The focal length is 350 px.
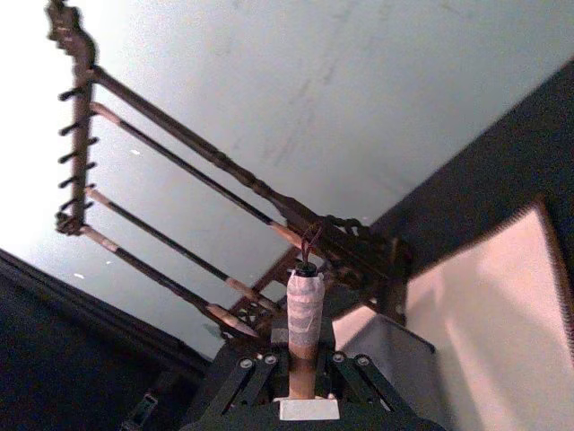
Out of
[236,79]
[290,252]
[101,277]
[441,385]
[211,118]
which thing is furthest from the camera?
[101,277]

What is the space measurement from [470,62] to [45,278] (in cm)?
120.6

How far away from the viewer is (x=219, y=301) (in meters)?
0.839

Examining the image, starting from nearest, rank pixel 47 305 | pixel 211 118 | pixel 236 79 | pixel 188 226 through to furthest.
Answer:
pixel 236 79 → pixel 211 118 → pixel 188 226 → pixel 47 305

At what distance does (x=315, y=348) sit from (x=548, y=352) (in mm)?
124

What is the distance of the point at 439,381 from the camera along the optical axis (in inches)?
8.92

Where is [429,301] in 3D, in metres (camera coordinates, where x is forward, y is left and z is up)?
(0.283, -0.116, -0.069)

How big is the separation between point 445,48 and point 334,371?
1.060 ft

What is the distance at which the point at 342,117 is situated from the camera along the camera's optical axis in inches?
16.35

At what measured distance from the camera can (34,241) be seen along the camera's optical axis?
0.956 meters

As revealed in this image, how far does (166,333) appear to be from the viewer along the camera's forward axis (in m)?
1.096

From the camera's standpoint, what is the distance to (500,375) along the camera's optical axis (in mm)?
192

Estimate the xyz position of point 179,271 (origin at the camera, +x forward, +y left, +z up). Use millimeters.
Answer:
(803, 239, -127)

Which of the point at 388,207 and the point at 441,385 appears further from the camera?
the point at 388,207

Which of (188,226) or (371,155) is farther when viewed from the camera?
(188,226)

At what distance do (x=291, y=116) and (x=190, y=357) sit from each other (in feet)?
3.016

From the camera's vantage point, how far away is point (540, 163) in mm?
262

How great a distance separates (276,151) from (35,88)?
16.20 inches

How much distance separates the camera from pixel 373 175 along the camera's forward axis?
45.5cm

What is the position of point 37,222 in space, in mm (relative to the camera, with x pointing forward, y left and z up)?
(874, 619, -16)

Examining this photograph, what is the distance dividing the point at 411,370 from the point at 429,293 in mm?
92

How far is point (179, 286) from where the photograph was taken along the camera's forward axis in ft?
1.514
